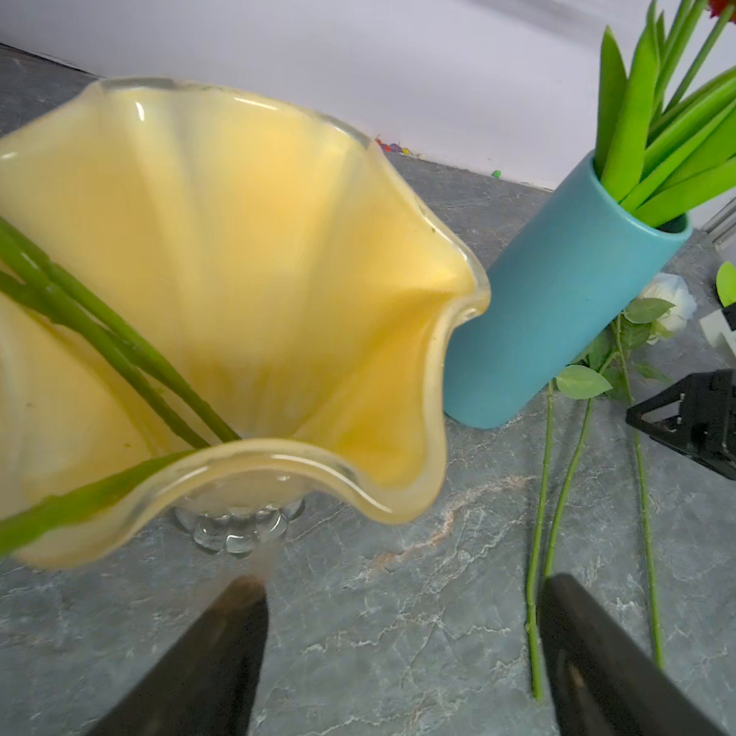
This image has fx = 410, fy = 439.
Compute the distance between the fingertips and the vase seen at (582, 256). [cm] 20.4 centimetres
